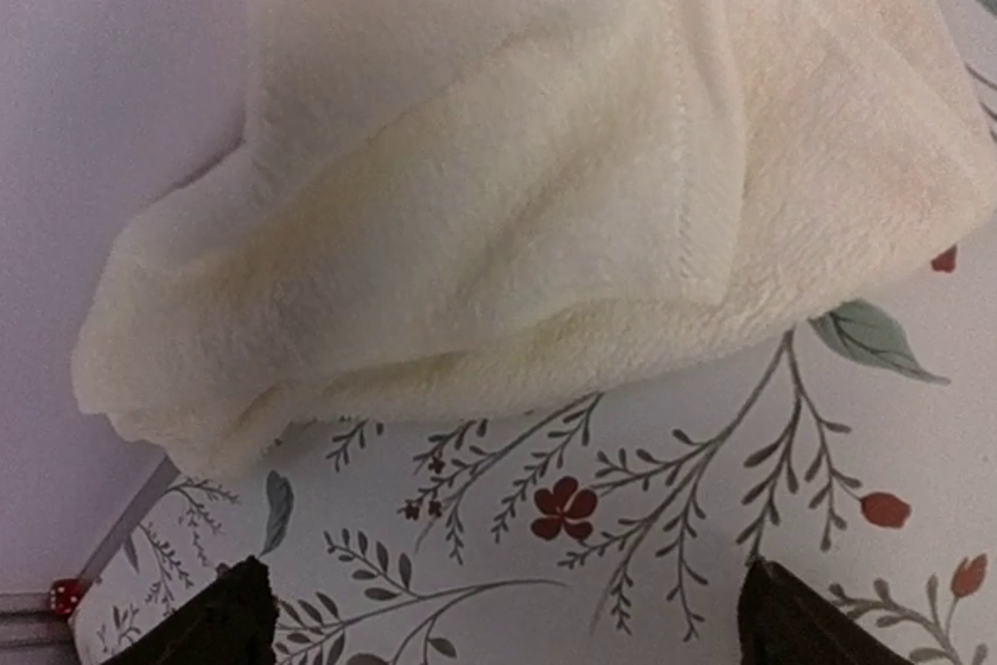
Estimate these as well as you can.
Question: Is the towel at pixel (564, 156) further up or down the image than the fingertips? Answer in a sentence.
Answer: In the image, the towel at pixel (564, 156) appears further up.

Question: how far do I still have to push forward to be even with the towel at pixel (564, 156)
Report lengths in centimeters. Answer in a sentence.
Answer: Ignoring sideways offset, the towel at pixel (564, 156) is ahead of the fingertips along the gripper's pointing direction by 4.3 cm.

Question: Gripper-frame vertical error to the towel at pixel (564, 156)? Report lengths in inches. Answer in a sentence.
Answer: The gripper's vertical error to the towel at pixel (564, 156), expressed in its own frame, is 2.7 in up.

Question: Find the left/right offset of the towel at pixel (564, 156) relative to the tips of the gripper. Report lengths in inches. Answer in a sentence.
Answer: With respect to the gripper tips, the lateral displacement of the towel at pixel (564, 156) is 0.4 in to the right.

